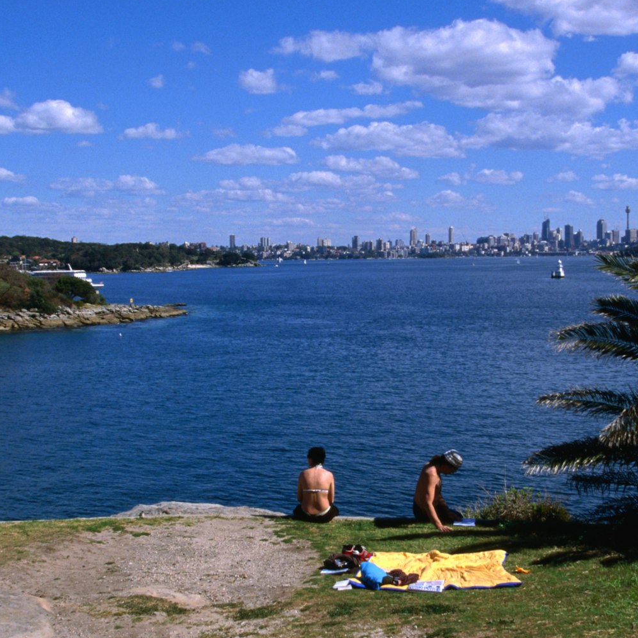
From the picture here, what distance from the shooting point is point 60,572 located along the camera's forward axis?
34.6 feet

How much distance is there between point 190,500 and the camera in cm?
2315

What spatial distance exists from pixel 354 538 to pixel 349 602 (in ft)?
10.2

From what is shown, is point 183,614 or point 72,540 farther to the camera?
point 72,540

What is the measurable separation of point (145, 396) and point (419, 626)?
113ft

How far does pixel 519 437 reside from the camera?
95.2ft

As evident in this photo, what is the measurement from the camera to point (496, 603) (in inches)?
339

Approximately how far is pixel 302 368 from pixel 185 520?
35.4 metres

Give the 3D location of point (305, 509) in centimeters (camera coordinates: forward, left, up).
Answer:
(1318, 22, -311)

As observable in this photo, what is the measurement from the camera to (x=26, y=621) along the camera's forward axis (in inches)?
338

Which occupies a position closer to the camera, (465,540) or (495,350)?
(465,540)

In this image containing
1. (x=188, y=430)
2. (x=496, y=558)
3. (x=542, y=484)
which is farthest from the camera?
(x=188, y=430)

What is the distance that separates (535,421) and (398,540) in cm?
2066

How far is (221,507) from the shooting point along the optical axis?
15232mm

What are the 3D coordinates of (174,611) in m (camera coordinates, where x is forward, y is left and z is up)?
(9.08, 1.64, -3.31)

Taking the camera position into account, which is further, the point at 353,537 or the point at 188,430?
the point at 188,430

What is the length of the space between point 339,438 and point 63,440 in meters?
10.8

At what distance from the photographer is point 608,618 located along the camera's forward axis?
25.0ft

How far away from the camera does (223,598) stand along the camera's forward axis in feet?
31.5

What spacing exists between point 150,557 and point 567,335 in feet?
23.1

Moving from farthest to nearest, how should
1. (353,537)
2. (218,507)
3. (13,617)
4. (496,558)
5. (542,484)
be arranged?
(542,484) > (218,507) > (353,537) > (496,558) > (13,617)

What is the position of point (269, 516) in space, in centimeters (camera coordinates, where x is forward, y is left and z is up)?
(1414, 87, -348)

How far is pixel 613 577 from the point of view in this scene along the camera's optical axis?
9194mm
